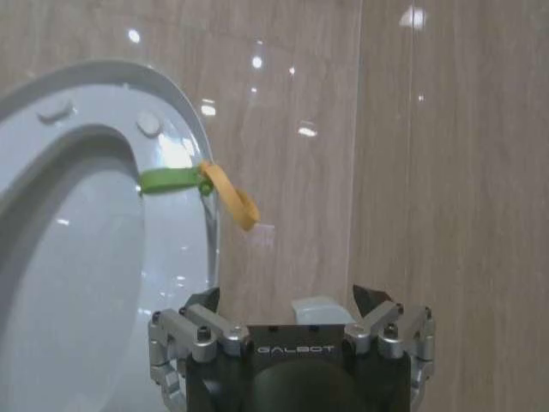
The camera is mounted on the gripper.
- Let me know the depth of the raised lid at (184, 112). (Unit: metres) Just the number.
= 0.426
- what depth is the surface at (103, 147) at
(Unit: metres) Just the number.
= 0.413
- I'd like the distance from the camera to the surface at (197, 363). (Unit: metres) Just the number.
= 0.117
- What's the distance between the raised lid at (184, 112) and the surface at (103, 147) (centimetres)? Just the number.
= 12.7
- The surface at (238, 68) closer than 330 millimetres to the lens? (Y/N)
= N
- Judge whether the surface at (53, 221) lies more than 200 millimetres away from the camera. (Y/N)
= Y
